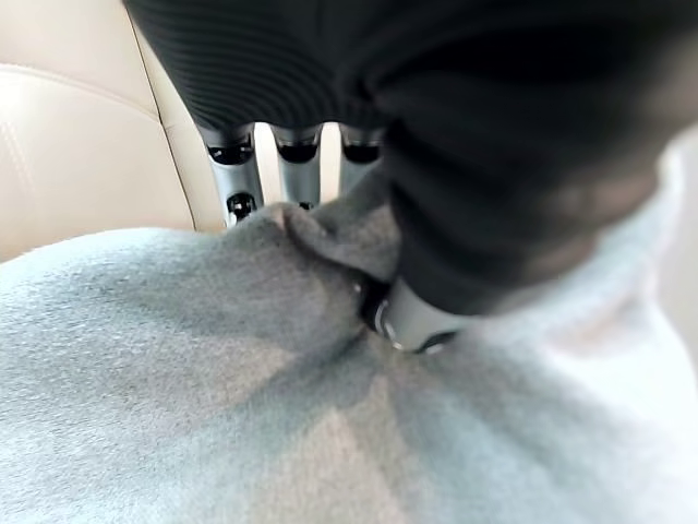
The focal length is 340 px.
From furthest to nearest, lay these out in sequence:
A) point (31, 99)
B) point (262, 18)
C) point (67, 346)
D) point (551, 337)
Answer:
point (31, 99)
point (551, 337)
point (67, 346)
point (262, 18)

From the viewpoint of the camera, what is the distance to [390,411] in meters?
0.101

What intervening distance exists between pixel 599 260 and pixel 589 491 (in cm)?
7.4

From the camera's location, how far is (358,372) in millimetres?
106

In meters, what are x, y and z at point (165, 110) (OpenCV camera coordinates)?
(-0.308, -0.278, 0.557)

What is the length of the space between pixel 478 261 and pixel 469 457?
61 millimetres

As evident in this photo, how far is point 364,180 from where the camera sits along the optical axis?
0.094 metres

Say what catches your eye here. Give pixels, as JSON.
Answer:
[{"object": "cream sofa", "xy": [76, 153]}]

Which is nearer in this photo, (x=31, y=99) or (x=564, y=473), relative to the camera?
(x=564, y=473)

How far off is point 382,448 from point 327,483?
1.7cm

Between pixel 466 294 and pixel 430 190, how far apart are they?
0.087 ft

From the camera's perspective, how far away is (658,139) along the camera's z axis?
4.6 centimetres

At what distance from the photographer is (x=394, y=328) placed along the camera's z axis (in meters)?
0.098

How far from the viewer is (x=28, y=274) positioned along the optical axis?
0.274 ft

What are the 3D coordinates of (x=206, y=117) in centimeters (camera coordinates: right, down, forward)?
(-3.8, -4.2, 8.8)

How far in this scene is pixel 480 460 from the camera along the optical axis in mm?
96

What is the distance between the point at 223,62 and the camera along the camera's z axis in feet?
0.210

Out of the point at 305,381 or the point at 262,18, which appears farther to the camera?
the point at 305,381
